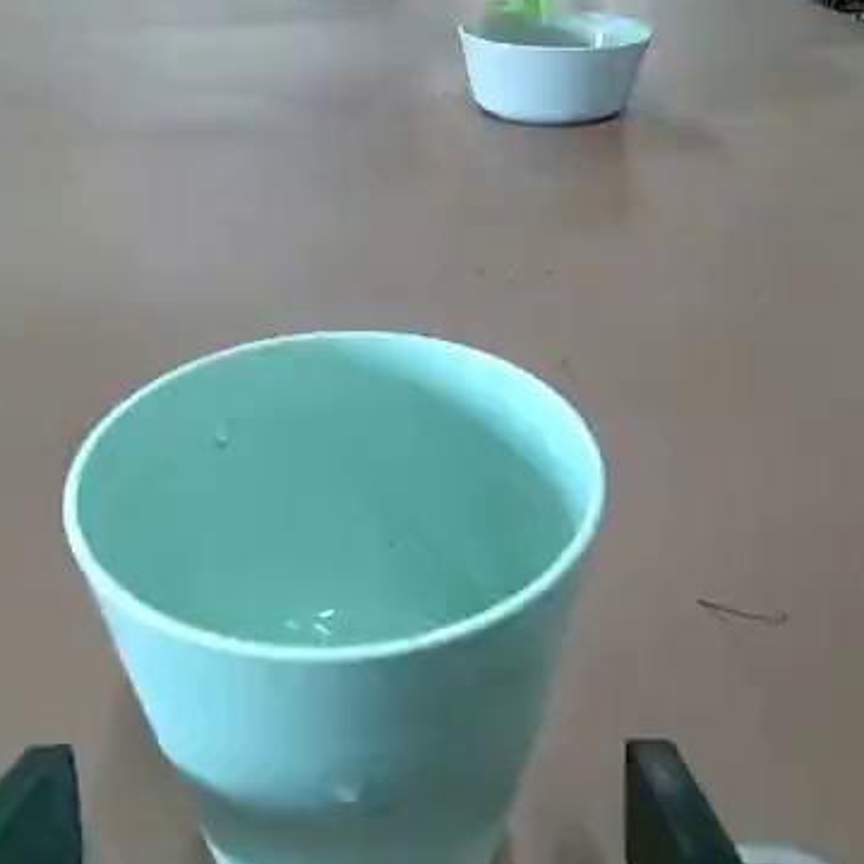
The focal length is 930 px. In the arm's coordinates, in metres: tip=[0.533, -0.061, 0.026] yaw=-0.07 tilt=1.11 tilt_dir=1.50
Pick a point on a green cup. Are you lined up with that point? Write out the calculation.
Green cup: at (339, 682)
Where the gripper would land if lowered straight down: (366, 850)
Offset right in the picture ≈ 0.000 m
Offset up in the picture ≈ -0.028 m (measured in the arm's xy plane; from this camera angle, the point appears above the landing spot)
Picture right, in the arm's axes = (cos(yaw), sin(yaw)) = (cos(-0.07), sin(-0.07)) = (0.998, -0.070)
Picture up, in the arm's axes = (-sin(yaw), cos(yaw)) = (0.070, 0.998)
Move = offset right × picture right + offset up × picture up = 0.000 × (0.998, -0.070) + (-0.028) × (0.070, 0.998) = (-0.002, -0.028) m
Target = tip + move = (0.533, -0.061) + (-0.002, -0.028) = (0.531, -0.089) m
Distance to move = √((-0.002)² + (-0.028)²) = 0.028 m
Lined up (within 0.02 m)? 0.028 ≥ 0.02, so no
